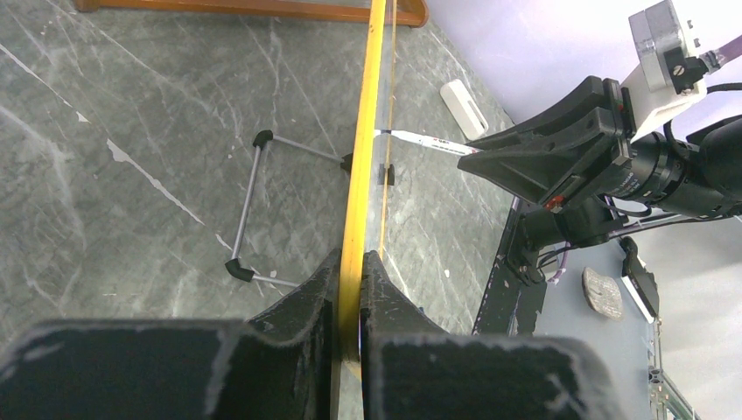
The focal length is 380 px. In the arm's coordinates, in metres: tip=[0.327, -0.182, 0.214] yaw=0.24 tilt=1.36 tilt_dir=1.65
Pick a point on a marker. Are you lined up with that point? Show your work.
Marker: at (431, 142)
Spot straight below the gripper: (208, 319)
Error right in the picture ≈ 0.130 m
Error up in the picture ≈ 0.152 m
Picture right, in the arm's axes = (cos(yaw), sin(yaw)) = (cos(0.24), sin(0.24)) = (0.971, 0.238)
Picture up, in the arm's axes = (-sin(yaw), cos(yaw)) = (-0.238, 0.971)
Move = error right × picture right + error up × picture up = 0.130 × (0.971, 0.238) + 0.152 × (-0.238, 0.971) = (0.090, 0.179) m
Goal = tip + move = (0.327, -0.182) + (0.090, 0.179) = (0.417, -0.003) m
Distance to move = √(0.090² + 0.179²) = 0.200 m
Lined up (within 0.02 m)? 0.200 ≥ 0.02, so no
